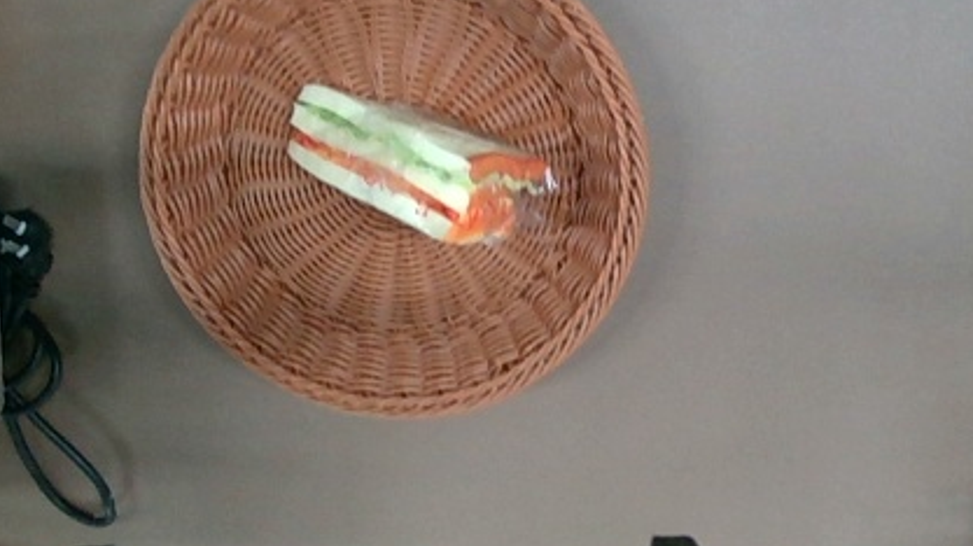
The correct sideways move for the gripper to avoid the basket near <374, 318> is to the right.
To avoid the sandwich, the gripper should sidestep right.
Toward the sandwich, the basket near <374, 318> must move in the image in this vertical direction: up.
